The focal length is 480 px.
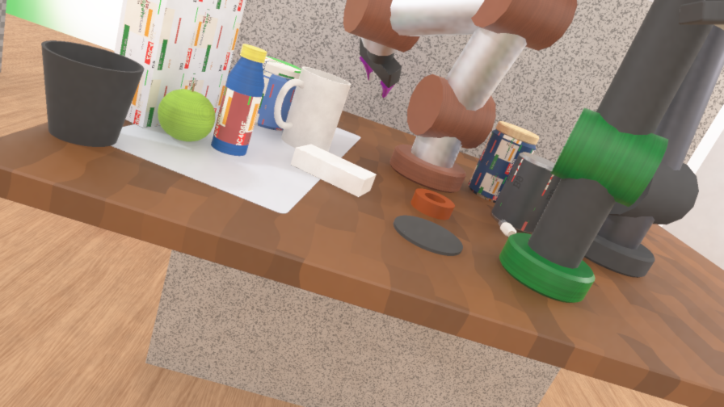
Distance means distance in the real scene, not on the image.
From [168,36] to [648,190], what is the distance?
2.172ft

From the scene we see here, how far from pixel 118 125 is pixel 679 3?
0.59 metres

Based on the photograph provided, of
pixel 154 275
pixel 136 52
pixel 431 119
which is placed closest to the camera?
pixel 136 52

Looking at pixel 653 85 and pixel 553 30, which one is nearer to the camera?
pixel 653 85

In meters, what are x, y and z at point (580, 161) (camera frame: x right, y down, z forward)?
(0.234, -0.045, 0.512)

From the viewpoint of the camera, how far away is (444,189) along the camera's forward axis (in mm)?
791

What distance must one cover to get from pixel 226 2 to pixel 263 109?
17.5cm

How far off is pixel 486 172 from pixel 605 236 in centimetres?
21.3

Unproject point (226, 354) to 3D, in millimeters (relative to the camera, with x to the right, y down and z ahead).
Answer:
(-400, 445, 1416)

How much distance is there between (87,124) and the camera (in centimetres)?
47.8

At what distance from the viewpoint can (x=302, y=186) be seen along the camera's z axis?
59.8 cm

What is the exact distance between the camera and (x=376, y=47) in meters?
0.85

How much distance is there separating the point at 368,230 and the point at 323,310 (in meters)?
0.87

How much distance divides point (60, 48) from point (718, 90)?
1331 millimetres

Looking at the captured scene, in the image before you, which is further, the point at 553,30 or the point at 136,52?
the point at 553,30

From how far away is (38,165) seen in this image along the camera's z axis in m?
0.42

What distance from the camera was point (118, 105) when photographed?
48.6 centimetres

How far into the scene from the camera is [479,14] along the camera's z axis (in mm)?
689

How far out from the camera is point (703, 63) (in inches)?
26.19

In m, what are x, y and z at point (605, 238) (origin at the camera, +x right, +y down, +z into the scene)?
(0.376, 0.054, 0.740)

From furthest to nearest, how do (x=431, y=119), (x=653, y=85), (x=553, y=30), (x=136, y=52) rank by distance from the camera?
(x=431, y=119), (x=553, y=30), (x=136, y=52), (x=653, y=85)

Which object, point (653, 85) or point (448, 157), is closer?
point (653, 85)

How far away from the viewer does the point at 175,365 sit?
1432mm
